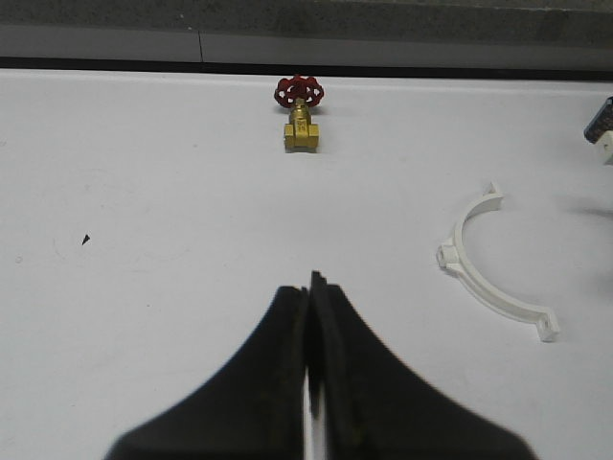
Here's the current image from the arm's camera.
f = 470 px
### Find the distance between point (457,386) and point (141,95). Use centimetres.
41.9

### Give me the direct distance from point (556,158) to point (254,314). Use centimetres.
35.6

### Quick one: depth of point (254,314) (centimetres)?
36.8

